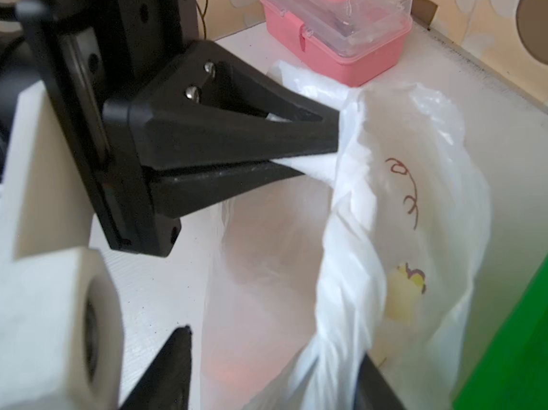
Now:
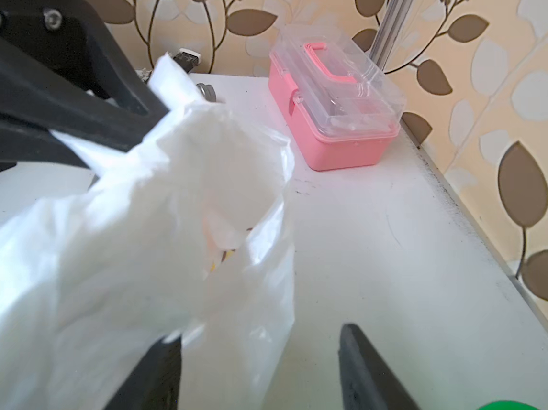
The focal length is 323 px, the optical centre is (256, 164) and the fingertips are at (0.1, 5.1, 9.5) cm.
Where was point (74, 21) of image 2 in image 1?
[220, 63]
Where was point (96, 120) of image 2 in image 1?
[305, 140]
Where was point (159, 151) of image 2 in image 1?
[362, 147]
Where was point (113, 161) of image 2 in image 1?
[328, 165]
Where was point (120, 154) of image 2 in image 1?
[329, 158]
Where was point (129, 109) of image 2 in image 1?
[298, 118]
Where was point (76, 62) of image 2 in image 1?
[228, 95]
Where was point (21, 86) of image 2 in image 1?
[251, 138]
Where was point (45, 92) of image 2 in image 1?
[266, 135]
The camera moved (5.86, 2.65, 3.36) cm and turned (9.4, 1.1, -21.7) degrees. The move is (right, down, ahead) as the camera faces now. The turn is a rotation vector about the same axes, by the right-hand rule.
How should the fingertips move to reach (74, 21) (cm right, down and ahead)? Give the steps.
Same point in image 1: (220, 63)
Lens distortion: small
With the camera's turn undone = (220, 63) rotated by (-9.4, -1.1, 21.7) degrees = (244, 111)
Disparity in x = 244 - 74 = 170 px
Pixels from centre = 244 - 256 = -12 px
Depth = (focal length × move right - pixels from centre × move ahead) / disparity = (323 × 5.86 - (-12) × 3.36) / 170 = (1892.78 - (-40.32)) / 170 = 1933.1 / 170 = 11.4 cm
Right of the camera ≈ -6.5 cm
Down from the camera ≈ -4.7 cm
From the fingertips = (right, down, depth) - fingertips = (-6.5, -4.7, 11.4) - (0.1, 5.1, 9.5) = (-6.6, -9.8, 1.9) cm
If I closed now, would that point be between the fingertips? no
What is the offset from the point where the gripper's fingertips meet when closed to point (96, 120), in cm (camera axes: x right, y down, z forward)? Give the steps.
Same point in image 1: (305, 140)
Lens distortion: small
With the camera's turn undone = (305, 140) rotated by (-9.4, -1.1, 21.7) degrees = (295, 211)
Disparity in x = 295 - 96 = 199 px
Pixels from centre = 295 - 256 = 39 px
Depth = (focal length × move right - pixels from centre × move ahead) / disparity = (323 × 5.86 - 39 × 3.36) / 199 = (1892.78 - 131.04) / 199 = 1761.74 / 199 = 8.9 cm
Right of the camera = (x - centre x) × depth / focal length = (96 - 256) × 8.9 / 323 = -4.4 cm
Down from the camera = (y - centre y) × depth / focal length = (120 - 164) × 8.9 / 323 = -1.2 cm
From the fingertips = (right, down, depth) - fingertips = (-4.4, -1.2, 8.9) - (0.1, 5.1, 9.5) = (-4.5, -6.3, -0.6) cm
If I closed now, would that point be between the fingertips? no
